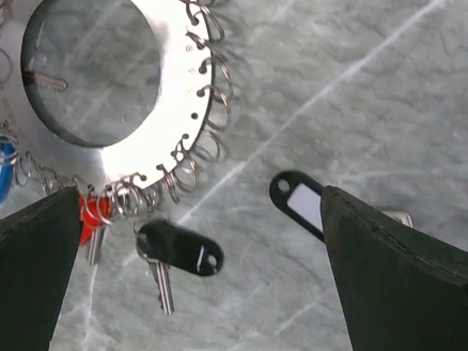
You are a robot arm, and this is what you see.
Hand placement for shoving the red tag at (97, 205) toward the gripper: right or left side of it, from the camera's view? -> Left.
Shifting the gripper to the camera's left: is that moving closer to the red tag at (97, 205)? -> Yes.
